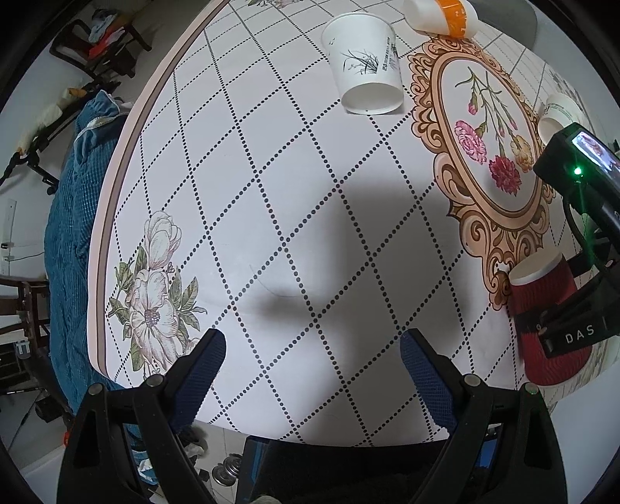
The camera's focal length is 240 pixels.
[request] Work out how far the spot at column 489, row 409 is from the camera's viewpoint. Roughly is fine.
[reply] 48 mm.
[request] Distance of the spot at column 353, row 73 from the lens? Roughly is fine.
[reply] 134 mm.
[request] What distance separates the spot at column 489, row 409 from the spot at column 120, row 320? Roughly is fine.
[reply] 301 mm.
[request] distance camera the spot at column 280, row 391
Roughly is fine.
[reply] 180 mm.
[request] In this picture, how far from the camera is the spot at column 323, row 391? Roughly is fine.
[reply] 178 mm.
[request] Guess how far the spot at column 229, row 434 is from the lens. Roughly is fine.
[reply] 899 mm.
